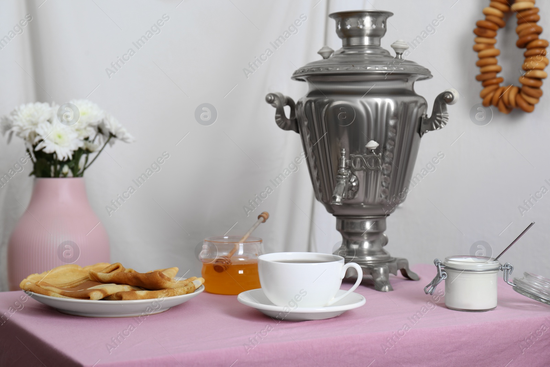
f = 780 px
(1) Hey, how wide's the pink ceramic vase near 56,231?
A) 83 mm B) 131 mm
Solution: B) 131 mm
